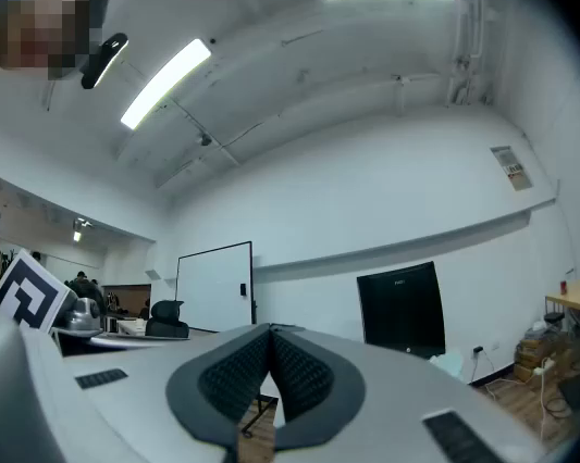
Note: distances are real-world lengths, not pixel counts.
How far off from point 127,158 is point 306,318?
11.484 feet

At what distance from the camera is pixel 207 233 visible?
204.1 cm

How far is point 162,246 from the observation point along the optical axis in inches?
90.67

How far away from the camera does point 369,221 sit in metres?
1.376

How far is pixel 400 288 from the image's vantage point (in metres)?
0.715

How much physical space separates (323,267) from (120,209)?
3008 millimetres

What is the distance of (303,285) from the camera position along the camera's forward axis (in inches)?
60.13

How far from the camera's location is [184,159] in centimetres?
218.6

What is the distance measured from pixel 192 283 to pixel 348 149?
2328 millimetres

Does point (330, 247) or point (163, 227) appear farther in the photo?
point (163, 227)

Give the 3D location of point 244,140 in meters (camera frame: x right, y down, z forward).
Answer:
(-0.572, -1.199, 1.959)

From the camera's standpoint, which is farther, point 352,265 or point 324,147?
point 324,147

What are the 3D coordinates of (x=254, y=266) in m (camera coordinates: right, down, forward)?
(-0.364, 0.362, 1.619)

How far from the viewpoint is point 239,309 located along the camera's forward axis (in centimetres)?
133.8

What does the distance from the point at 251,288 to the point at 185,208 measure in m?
2.039

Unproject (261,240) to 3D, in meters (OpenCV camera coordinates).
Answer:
(-0.294, 0.096, 1.687)

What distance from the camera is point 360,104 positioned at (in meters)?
1.646

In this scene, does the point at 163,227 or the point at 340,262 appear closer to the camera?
the point at 340,262

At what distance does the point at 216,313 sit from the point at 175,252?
1.416 metres

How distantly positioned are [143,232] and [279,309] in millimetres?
2486

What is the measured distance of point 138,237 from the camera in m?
2.066
